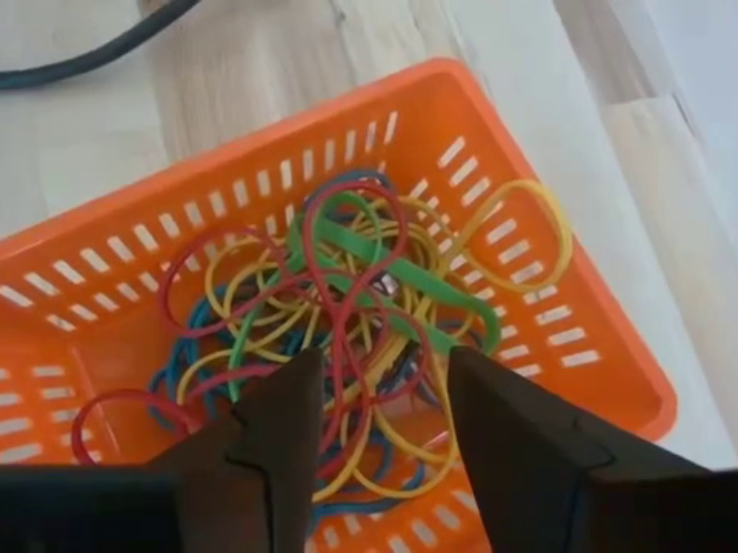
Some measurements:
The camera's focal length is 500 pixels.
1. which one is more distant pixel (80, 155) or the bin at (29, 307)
Pixel (80, 155).
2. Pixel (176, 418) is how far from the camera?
About 148 millimeters.
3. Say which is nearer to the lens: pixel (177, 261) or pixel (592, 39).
Pixel (177, 261).
